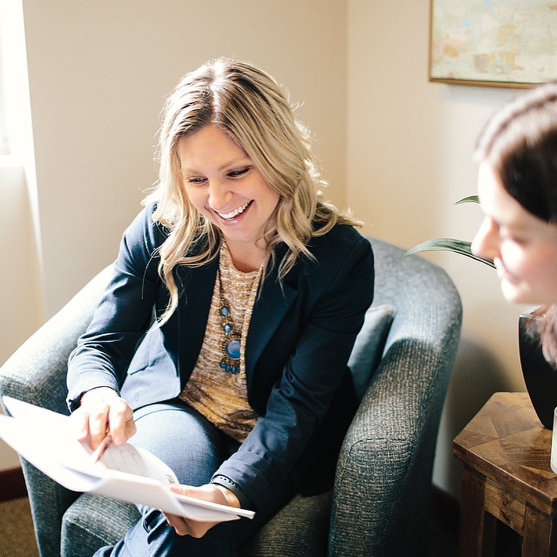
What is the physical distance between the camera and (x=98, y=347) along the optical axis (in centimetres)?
141

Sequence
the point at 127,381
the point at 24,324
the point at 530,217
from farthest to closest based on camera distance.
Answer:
1. the point at 24,324
2. the point at 127,381
3. the point at 530,217

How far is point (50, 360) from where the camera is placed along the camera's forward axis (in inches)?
58.0

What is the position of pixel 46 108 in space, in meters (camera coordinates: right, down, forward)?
(-0.59, -0.43, 1.81)

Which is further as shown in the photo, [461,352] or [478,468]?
[461,352]

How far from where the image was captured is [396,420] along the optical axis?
4.20 feet

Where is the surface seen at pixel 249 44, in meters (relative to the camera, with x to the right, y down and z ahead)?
(-0.08, -0.66, 2.03)

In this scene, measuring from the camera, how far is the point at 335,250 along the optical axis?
1407mm

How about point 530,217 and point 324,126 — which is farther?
point 324,126

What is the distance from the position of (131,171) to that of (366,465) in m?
1.10

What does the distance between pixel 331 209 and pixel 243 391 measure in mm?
417

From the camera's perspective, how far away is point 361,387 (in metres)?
1.63

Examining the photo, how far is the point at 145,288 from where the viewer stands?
1.48m

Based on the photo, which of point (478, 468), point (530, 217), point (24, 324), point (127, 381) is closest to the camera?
point (530, 217)

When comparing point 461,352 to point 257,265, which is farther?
point 461,352

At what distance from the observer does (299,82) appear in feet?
6.95

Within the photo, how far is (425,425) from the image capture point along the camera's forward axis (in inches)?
53.4

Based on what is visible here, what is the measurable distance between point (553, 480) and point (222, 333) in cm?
68

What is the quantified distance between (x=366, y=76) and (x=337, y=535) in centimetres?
132

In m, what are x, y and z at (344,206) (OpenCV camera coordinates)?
(0.21, -0.23, 2.26)

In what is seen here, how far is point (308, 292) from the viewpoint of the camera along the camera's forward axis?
1.41 m

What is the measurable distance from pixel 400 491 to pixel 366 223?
3.40ft

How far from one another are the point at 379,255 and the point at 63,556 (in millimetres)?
996
